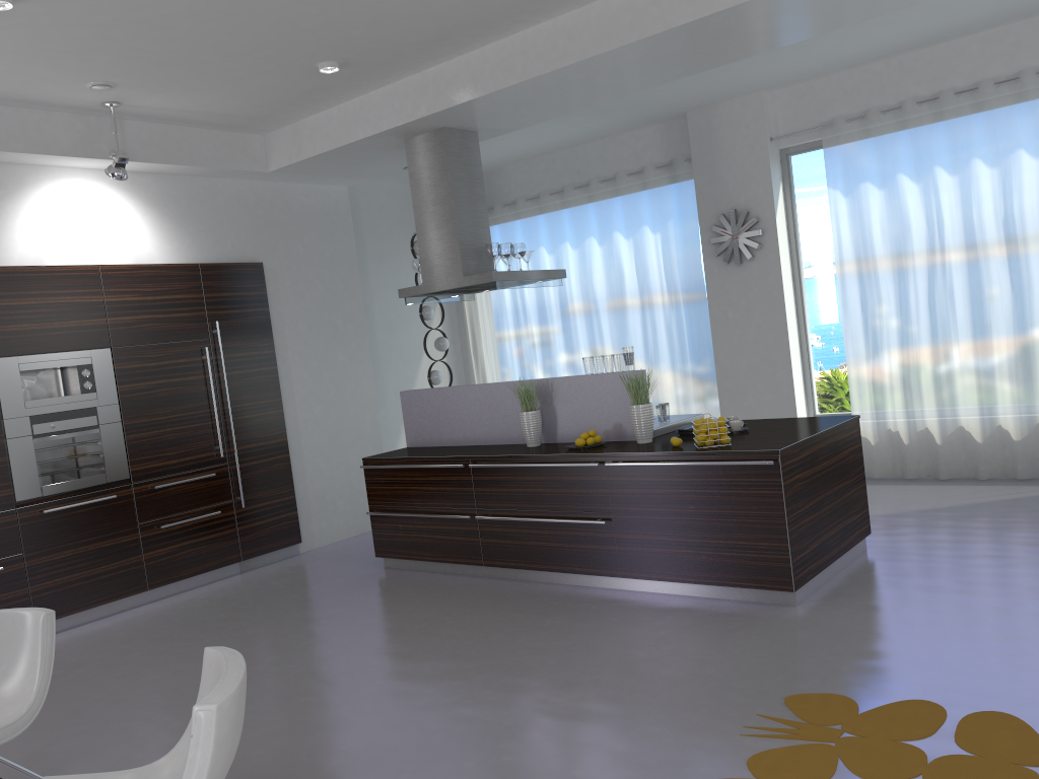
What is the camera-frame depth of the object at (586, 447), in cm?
578.7
